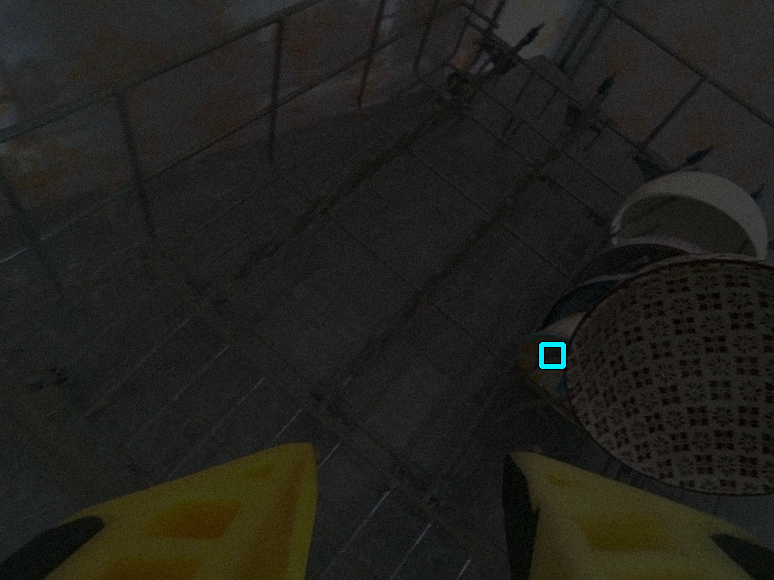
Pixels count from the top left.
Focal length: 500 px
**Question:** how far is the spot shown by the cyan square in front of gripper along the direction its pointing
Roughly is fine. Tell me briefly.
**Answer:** Looks like 8 in.

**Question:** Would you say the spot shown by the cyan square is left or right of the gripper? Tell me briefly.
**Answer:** The spot shown by the cyan square? right.

